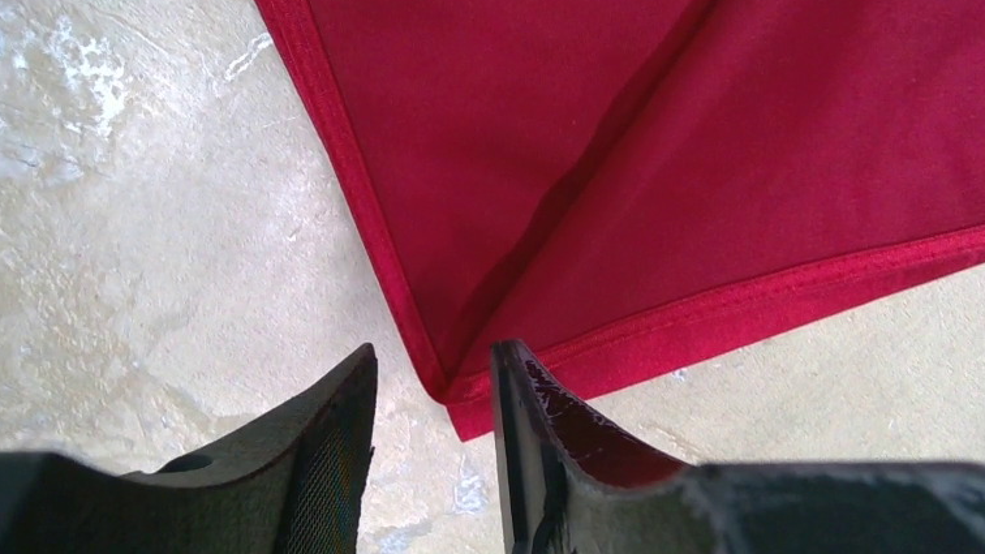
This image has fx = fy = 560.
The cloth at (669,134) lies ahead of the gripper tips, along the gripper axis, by 4.6 cm.
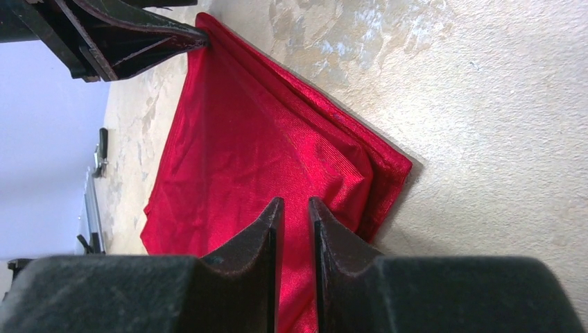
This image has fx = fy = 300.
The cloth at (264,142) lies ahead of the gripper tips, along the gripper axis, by 5.3 cm.
